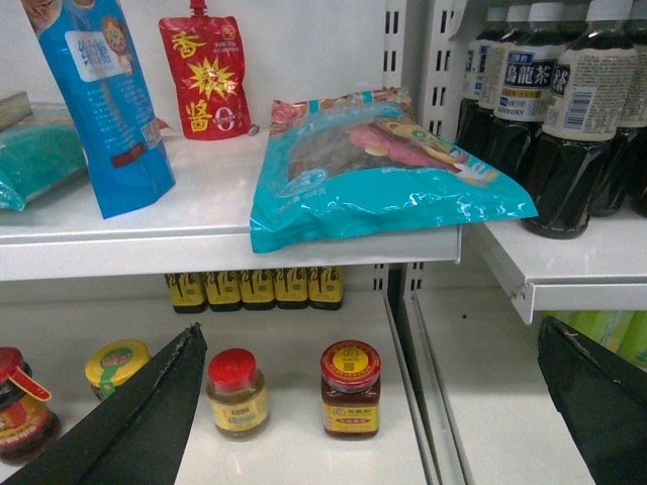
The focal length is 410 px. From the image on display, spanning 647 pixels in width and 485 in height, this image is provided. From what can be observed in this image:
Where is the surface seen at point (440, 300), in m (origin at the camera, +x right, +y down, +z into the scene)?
(0.202, 0.091, 0.756)

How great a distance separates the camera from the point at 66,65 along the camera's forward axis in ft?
0.920

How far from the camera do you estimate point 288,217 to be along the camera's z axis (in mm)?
287

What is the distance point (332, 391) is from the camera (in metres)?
0.464

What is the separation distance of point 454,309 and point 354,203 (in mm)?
512

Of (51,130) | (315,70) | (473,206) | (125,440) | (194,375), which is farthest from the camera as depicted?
(315,70)

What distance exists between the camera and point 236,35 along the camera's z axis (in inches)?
20.48

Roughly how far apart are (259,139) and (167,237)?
284mm

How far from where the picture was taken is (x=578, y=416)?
0.087 meters

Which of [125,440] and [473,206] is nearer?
[125,440]

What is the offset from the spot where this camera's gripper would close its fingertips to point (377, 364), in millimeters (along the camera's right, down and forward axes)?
(44, 107, 369)

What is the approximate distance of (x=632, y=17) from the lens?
0.349m

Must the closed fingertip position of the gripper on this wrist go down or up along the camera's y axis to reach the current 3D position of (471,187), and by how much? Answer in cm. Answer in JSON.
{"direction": "up", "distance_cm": 7.0}

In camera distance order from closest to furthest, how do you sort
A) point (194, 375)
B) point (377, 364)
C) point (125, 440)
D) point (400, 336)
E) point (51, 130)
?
point (125, 440) → point (194, 375) → point (51, 130) → point (377, 364) → point (400, 336)

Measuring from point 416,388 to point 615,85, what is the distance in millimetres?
465

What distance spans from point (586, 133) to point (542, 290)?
0.476 feet

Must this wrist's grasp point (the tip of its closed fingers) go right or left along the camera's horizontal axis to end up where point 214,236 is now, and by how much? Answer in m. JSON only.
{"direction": "left", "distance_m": 0.099}

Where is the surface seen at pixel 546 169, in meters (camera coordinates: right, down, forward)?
(0.207, -0.080, 0.389)

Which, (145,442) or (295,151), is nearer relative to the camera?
(145,442)

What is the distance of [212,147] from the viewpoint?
53.3cm

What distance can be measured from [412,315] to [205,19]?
1.812ft

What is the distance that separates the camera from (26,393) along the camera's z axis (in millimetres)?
459

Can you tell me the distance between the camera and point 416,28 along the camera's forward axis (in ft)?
1.915

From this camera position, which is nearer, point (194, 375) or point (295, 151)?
point (194, 375)

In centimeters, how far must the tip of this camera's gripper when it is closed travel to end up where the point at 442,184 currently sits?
22.1

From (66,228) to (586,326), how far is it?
479mm

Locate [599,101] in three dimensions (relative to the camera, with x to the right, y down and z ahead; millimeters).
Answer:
(229, -128, 343)
